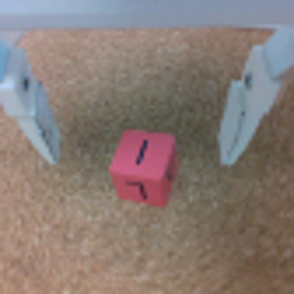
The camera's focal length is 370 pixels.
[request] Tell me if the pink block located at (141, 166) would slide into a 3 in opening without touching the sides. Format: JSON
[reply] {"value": true}
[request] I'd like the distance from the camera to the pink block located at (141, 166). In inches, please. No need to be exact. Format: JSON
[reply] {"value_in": 9}
